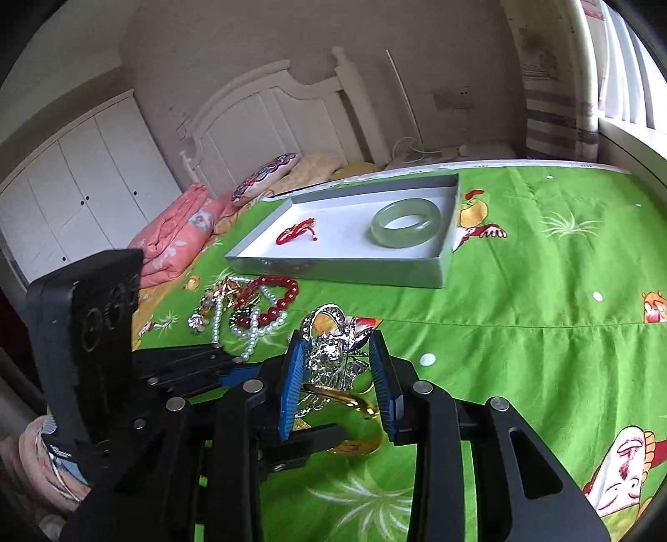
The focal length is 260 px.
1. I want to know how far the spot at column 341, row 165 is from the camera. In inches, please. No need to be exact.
44 inches.
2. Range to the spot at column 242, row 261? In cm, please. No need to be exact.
32 centimeters.
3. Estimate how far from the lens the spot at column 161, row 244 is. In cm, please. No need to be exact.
97 centimeters.
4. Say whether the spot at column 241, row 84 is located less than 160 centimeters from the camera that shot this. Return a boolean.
True
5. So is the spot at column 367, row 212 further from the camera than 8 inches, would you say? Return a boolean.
True
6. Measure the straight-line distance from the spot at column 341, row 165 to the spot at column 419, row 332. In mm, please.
1104 millimeters.
